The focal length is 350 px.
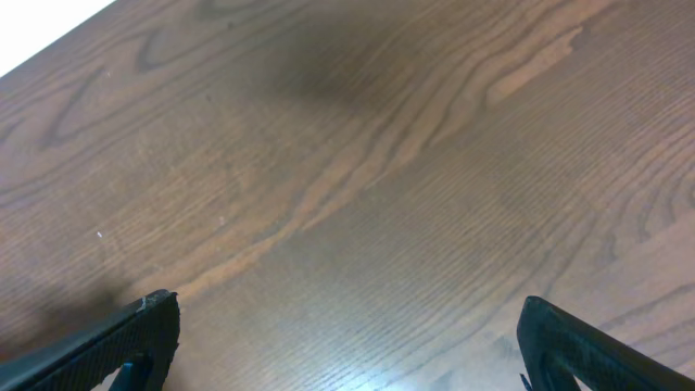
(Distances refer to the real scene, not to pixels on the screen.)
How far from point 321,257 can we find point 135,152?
235mm

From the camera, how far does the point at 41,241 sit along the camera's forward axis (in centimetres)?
37.8

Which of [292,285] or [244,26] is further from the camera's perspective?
[244,26]

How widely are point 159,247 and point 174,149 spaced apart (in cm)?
10.4

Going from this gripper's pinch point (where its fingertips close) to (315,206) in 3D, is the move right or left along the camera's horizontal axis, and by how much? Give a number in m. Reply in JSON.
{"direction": "left", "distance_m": 0.028}

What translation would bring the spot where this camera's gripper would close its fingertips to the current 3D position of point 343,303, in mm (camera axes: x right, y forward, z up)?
(0, 241, -70)

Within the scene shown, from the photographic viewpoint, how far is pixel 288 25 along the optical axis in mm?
384

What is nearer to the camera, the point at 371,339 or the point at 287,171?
the point at 371,339

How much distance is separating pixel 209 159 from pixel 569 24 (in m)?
0.393

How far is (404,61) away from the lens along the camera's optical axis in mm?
364

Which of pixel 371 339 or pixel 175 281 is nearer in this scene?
pixel 371 339

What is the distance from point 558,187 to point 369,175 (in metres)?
0.178

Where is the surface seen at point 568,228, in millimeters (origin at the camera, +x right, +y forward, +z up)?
(208, 324, -32)

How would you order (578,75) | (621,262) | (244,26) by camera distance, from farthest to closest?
1. (244,26)
2. (578,75)
3. (621,262)

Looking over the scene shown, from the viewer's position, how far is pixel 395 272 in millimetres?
335

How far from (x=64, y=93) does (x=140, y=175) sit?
5.59 inches

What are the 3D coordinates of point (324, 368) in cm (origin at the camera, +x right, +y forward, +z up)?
(-1.9, 32.9, -16.4)

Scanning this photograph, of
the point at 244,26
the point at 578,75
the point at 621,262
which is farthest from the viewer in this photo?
the point at 244,26

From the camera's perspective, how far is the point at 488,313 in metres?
0.321

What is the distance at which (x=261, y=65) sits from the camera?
0.380 m

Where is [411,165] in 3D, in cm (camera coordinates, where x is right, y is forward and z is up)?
(6.6, 34.8, 2.8)

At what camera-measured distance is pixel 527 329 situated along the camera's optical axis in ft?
0.294

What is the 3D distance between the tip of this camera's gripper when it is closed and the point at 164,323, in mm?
47

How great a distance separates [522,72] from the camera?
349 millimetres

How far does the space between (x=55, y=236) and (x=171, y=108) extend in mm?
186

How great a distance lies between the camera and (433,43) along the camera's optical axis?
0.363 meters

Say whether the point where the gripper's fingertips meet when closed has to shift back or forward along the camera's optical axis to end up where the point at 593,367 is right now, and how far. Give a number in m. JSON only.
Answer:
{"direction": "back", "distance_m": 0.029}
